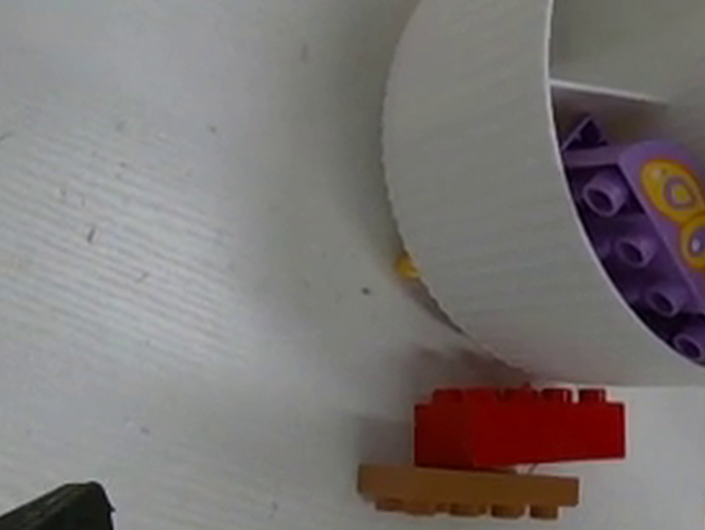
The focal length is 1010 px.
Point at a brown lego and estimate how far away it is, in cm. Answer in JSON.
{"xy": [402, 490], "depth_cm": 29.5}
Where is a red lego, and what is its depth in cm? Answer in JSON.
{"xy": [466, 430], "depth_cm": 29.9}
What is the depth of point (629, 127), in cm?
25.7
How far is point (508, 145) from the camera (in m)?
0.243
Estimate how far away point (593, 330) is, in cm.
25.9
